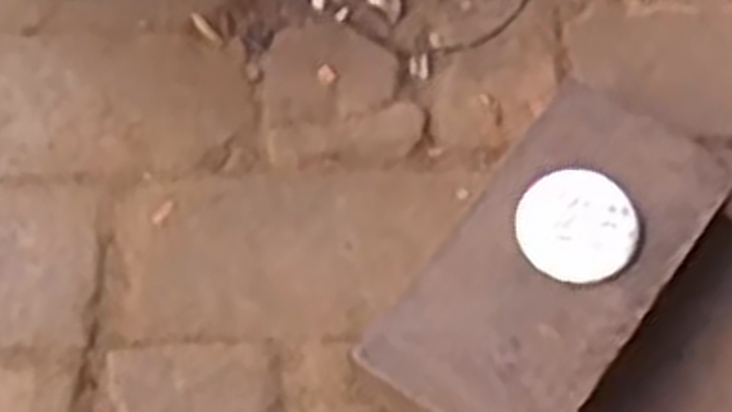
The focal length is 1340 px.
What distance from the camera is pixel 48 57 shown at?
35.16 inches

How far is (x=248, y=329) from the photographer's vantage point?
815 millimetres

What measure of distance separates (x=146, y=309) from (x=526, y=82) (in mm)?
283

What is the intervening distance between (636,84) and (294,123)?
224 mm

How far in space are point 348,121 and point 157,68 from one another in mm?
135

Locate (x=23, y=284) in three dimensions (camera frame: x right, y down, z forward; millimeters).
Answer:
(-211, 48, 828)

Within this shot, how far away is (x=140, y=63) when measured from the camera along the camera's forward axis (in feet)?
2.919

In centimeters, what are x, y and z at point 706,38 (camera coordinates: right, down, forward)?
(22.5, -11.1, 88.4)

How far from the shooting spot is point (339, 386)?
79.7cm

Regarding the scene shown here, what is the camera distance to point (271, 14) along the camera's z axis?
35.67 inches

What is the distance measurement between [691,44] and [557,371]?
27.2cm

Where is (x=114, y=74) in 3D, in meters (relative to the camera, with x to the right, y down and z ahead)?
(-0.167, -0.087, 0.886)

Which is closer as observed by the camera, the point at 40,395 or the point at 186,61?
the point at 40,395

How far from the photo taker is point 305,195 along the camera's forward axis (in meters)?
0.843

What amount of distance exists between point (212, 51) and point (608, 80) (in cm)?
26.2

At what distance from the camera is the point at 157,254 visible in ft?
2.736

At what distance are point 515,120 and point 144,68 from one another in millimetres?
247

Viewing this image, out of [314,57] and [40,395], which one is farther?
[314,57]

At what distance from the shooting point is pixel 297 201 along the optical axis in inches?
33.14

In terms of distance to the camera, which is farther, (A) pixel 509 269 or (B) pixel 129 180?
(B) pixel 129 180

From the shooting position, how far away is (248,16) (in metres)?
0.909
